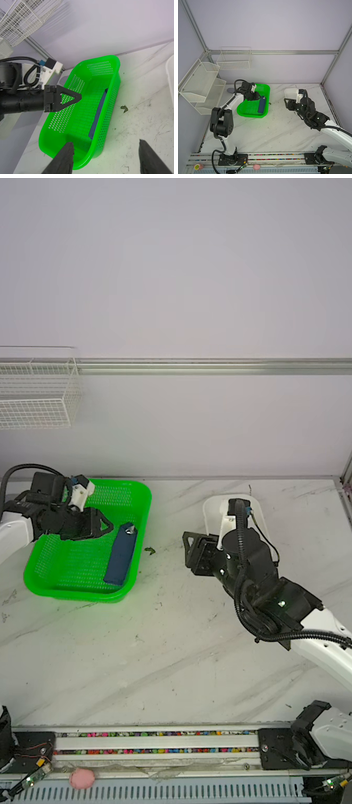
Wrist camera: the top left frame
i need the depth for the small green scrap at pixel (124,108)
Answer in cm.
40.4 cm.

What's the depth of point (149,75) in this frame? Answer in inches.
15.9 in.

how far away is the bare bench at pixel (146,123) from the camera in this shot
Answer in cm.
33.0 cm.

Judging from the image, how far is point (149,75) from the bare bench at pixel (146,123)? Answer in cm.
17.1 cm.

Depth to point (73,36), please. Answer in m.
0.623 m.

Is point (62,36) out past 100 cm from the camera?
No.

